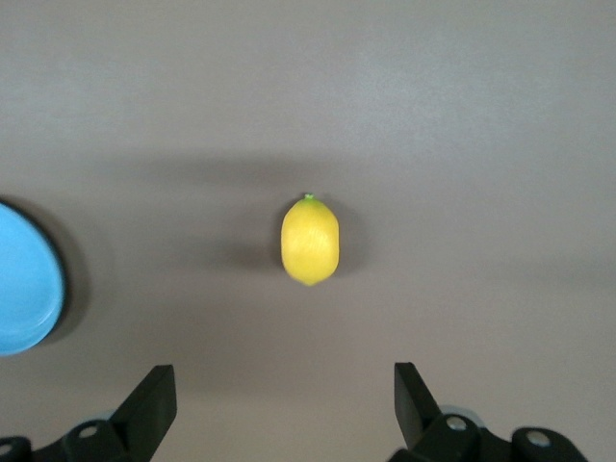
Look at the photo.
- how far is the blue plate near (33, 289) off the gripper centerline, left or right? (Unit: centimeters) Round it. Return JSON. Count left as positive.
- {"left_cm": 32}
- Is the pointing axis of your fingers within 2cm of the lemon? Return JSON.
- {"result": false}
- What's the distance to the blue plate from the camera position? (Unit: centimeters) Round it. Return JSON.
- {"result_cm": 44}
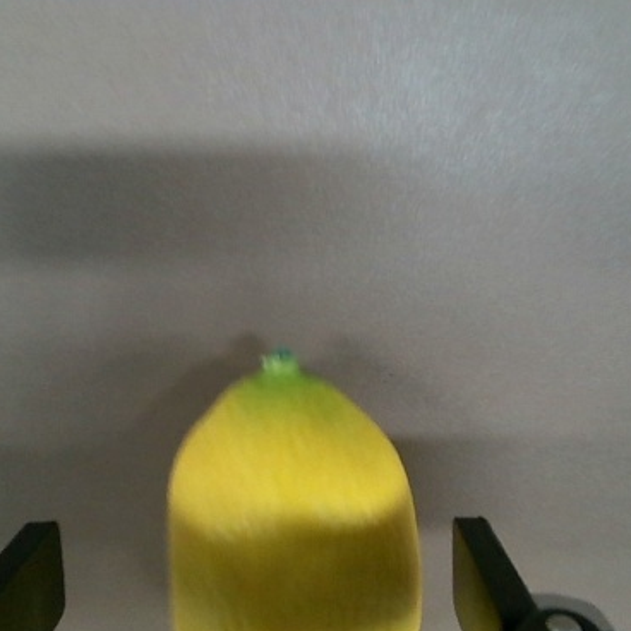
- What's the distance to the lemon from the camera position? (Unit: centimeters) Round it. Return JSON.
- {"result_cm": 13}
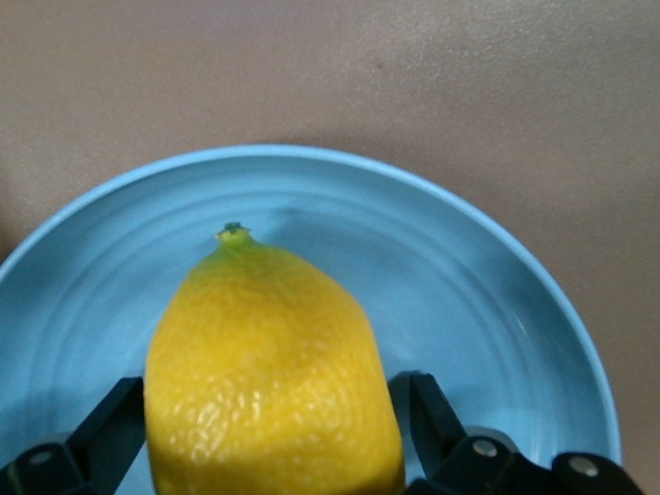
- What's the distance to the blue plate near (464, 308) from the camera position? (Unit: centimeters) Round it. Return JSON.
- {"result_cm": 13}
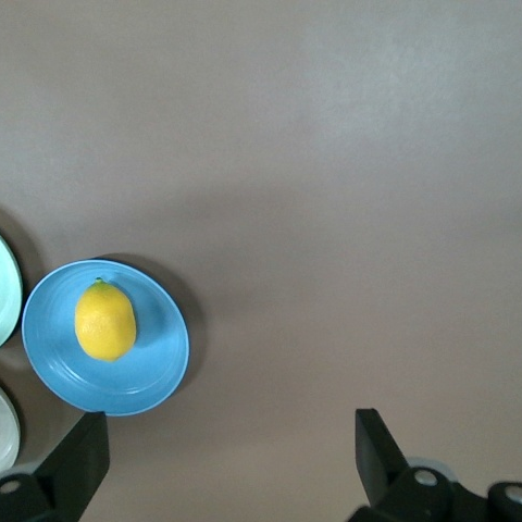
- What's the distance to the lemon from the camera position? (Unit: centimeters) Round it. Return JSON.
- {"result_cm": 44}
